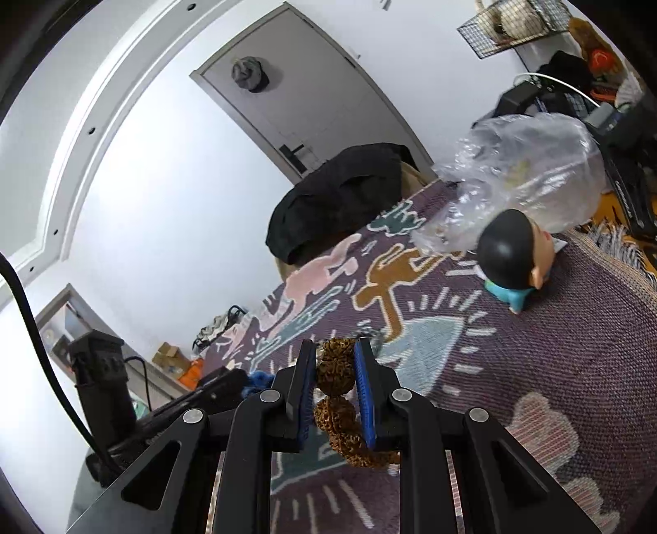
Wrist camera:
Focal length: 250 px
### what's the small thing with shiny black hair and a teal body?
a toy figure

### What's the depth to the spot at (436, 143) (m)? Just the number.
1.33

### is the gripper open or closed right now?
partly open

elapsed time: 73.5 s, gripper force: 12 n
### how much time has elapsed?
73.5 seconds have elapsed.

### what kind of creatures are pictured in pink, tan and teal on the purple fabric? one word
dinosaurs

